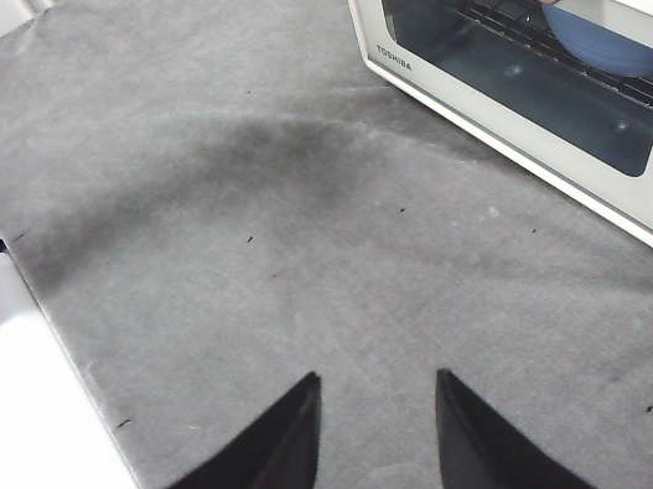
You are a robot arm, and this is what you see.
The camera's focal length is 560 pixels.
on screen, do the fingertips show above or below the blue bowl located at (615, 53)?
below
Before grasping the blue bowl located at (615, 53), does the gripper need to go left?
no
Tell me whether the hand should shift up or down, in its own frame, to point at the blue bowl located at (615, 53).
up
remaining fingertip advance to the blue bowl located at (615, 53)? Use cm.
19.3 cm
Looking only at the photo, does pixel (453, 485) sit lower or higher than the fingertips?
lower
